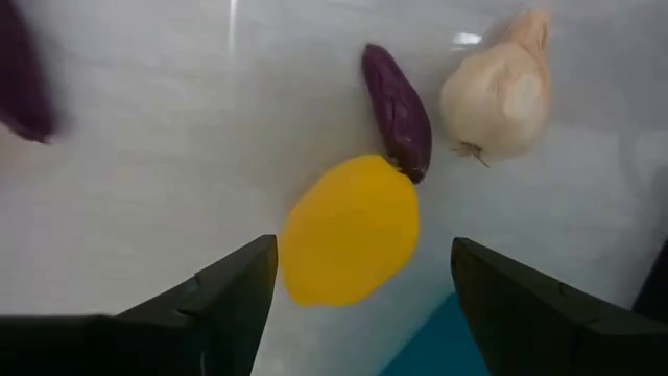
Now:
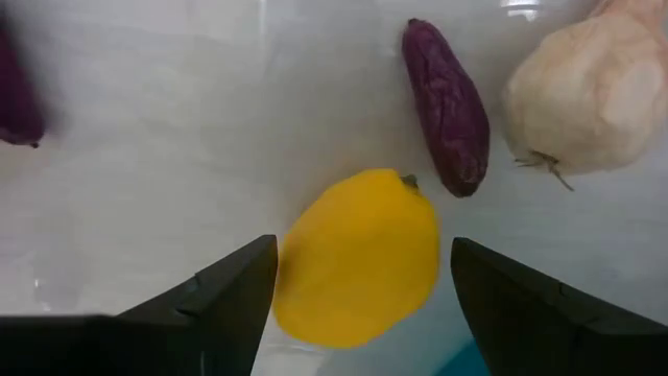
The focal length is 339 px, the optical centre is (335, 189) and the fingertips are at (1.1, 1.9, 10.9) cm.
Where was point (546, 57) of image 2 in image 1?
[465, 73]
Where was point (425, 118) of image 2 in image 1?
[381, 120]
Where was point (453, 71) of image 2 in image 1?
[401, 83]
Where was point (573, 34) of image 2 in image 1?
[483, 57]
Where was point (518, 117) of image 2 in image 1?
[448, 116]
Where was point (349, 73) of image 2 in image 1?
[319, 86]
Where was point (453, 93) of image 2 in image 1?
[401, 99]
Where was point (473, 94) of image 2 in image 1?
[416, 101]
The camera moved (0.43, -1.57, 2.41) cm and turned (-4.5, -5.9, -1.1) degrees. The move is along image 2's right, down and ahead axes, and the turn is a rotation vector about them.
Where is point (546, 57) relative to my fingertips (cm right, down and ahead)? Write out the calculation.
Same point in image 1: (465, 73)
Lens distortion: small
Without the rotation = (465, 73) rotated by (4.5, 5.9, 1.1) degrees = (514, 39)
Shift in x = 514 - 546 = -32 px
Pixels from centre = 514 - 335 = 179 px
Depth = (focal length * move right - pixels from centre * move ahead) / shift = (339 * 0.43 - 179 * 2.41) / (-32) = (145.77 - 431.39) / (-32) = -285.62 / (-32) = 8.9 cm
Right of the camera = (x - centre x) * depth / focal length = (546 - 335) * 8.9 / 339 = 5.5 cm
Down from the camera = (y - centre y) * depth / focal length = (57 - 189) * 8.9 / 339 = -3.5 cm
Offset = (right, down, depth) - fingertips = (5.5, -3.5, 8.9) - (1.1, 1.9, 10.9) = (4.4, -5.4, -2.0) cm
Would closing now pinch that exact spot? no
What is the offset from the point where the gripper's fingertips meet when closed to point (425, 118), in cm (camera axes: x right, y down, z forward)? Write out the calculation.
Same point in image 1: (381, 120)
Lens distortion: small
Without the rotation = (381, 120) rotated by (4.5, 5.9, 1.1) degrees = (420, 91)
Shift in y = 91 - 118 = -27 px
Pixels from centre = 91 - 189 = -98 px
Depth = (focal length * move down - pixels from centre * move ahead) / shift = (339 * (-1.57) - (-98) * 2.41) / (-27) = (-532.23 - (-236.18)) / (-27) = -296.05 / (-27) = 11.0 cm
Right of the camera = (x - centre x) * depth / focal length = (425 - 335) * 11.0 / 339 = 2.9 cm
Down from the camera = (y - centre y) * depth / focal length = (118 - 189) * 11.0 / 339 = -2.3 cm
Offset = (right, down, depth) - fingertips = (2.9, -2.3, 11.0) - (1.1, 1.9, 10.9) = (1.8, -4.2, 0.1) cm
Would closing now pinch that exact spot? no
